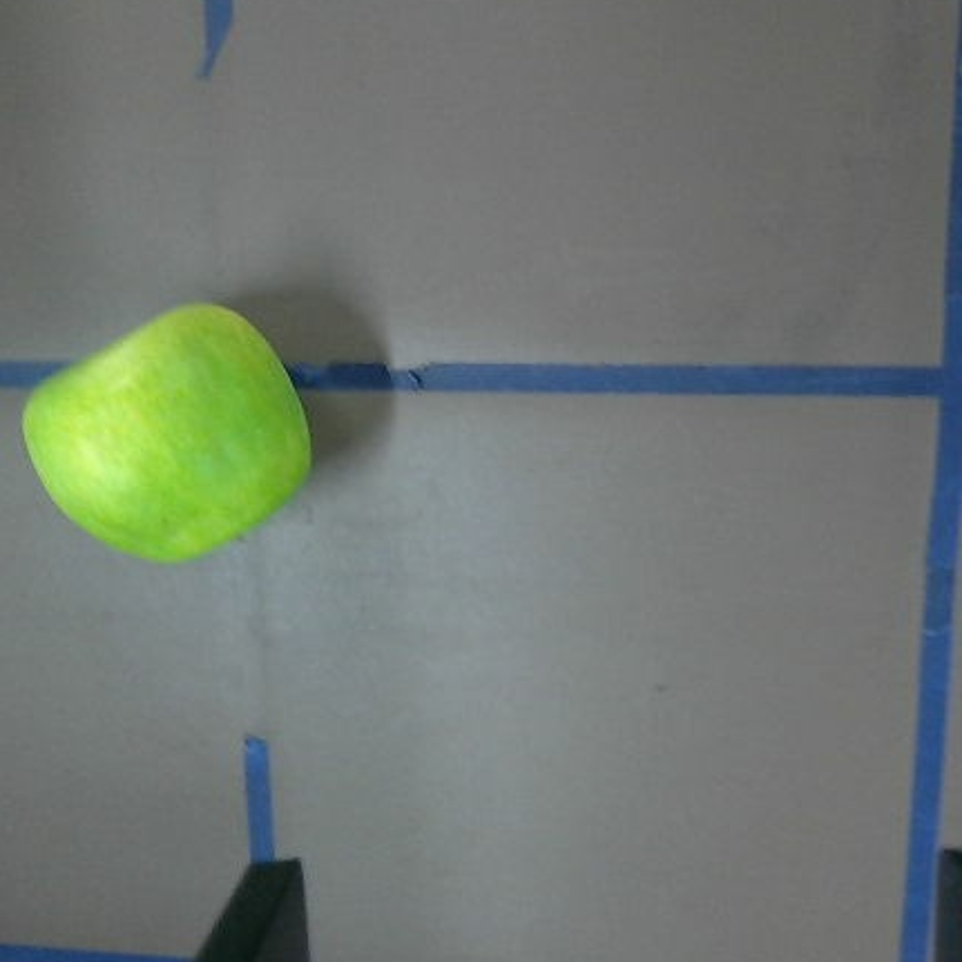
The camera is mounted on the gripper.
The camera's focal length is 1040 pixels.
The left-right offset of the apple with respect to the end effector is 118 mm to the left.
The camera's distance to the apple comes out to 297 mm.
